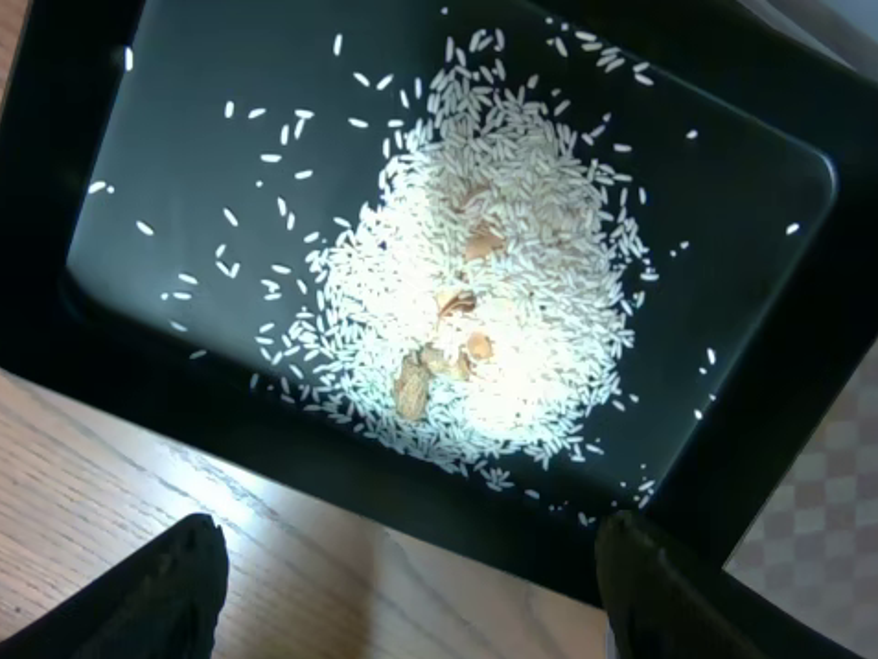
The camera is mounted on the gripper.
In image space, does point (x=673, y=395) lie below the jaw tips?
no
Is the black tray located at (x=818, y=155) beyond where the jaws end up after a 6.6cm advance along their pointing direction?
yes
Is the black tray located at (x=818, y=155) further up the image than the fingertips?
yes
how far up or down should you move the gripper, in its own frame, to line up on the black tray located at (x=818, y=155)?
3.6cm up
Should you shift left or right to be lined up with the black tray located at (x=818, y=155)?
right
